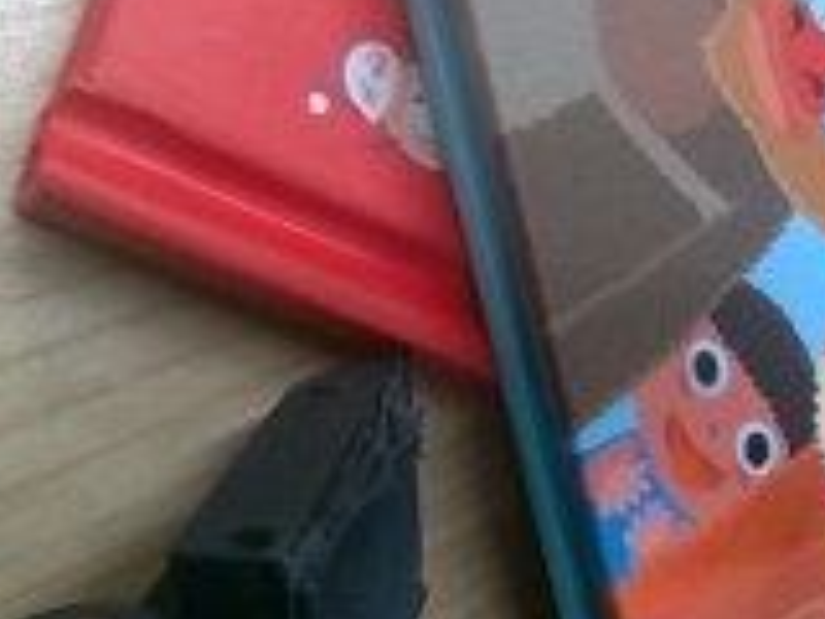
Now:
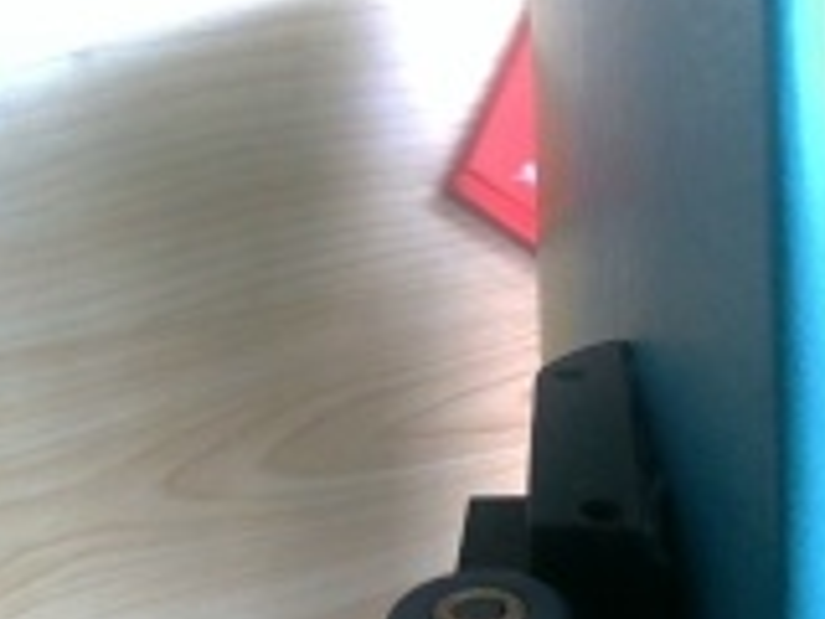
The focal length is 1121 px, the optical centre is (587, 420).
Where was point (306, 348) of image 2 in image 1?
out of view
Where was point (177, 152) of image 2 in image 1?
out of view
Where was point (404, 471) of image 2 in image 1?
out of view
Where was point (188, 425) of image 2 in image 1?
out of view
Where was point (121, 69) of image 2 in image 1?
out of view
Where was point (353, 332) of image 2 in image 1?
out of view
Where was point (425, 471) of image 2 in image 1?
out of view
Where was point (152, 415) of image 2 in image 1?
out of view
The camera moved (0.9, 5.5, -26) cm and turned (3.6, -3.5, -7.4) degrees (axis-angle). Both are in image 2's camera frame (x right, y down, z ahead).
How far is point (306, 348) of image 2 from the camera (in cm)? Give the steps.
Match in image 1: out of view, so can't triangulate
Estimated depth: about 32.7 cm
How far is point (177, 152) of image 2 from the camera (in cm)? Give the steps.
Match in image 1: out of view, so can't triangulate
Estimated depth: about 30.7 cm
